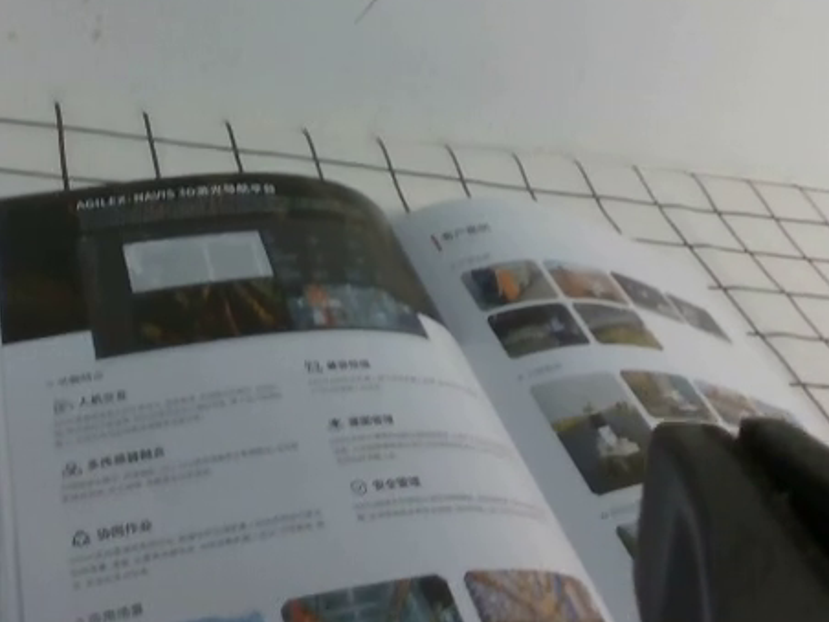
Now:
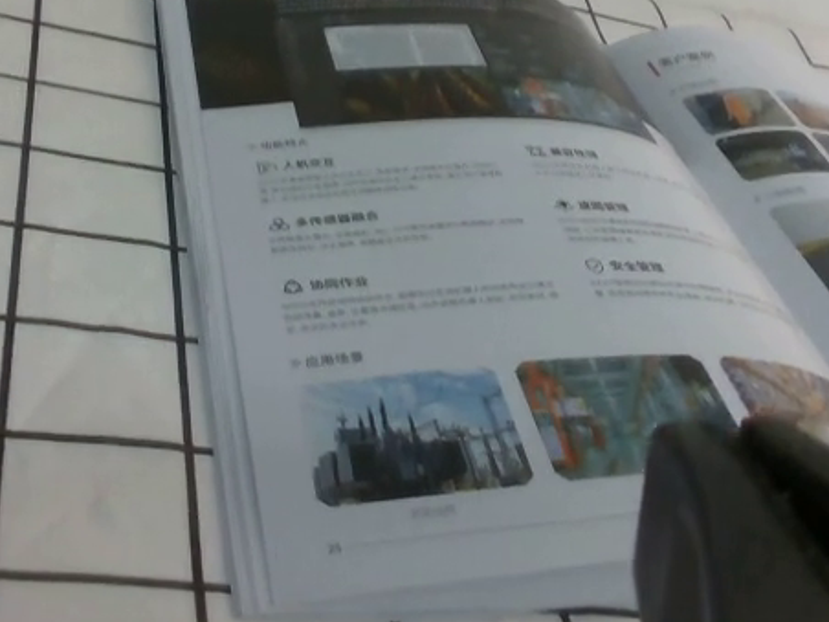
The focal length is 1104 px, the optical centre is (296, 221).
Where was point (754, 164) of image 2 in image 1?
[520, 340]
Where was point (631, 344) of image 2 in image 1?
[386, 568]
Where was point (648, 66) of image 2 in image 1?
[431, 241]
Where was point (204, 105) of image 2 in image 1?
[5, 341]
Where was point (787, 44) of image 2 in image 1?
[573, 183]
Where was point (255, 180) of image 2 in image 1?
[51, 422]
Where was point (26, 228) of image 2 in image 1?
out of view
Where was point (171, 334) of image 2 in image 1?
out of view
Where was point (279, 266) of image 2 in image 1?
[69, 517]
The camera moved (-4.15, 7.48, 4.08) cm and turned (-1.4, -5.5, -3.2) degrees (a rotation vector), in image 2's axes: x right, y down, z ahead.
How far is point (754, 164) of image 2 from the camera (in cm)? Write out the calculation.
Match in image 1: (520, 340)
Lens distortion: small
With the camera's turn undone = (520, 340) rotated by (1.4, 5.5, 3.2) degrees = (626, 331)
Parallax in y = 331 - 164 = 167 px
Pixels from centre = 331 - 221 = 110 px
Depth = (focal length × move down - pixels from centre × move ahead) / parallax = (1104 × 7.48 - 110 × 4.08) / 167 = (8257.92 - 448.8) / 167 = 7809.12 / 167 = 46.8 cm
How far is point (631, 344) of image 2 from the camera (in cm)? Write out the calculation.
Match in image 1: (386, 568)
Lens distortion: small
With the camera's turn undone = (386, 568) rotated by (1.4, 5.5, 3.2) degrees = (474, 550)
Parallax in y = 550 - 344 = 206 px
Pixels from centre = 550 - 221 = 329 px
Depth = (focal length × move down - pixels from centre × move ahead) / parallax = (1104 × 7.48 - 329 × 4.08) / 206 = (8257.92 - 1342.32) / 206 = 6915.6 / 206 = 33.6 cm
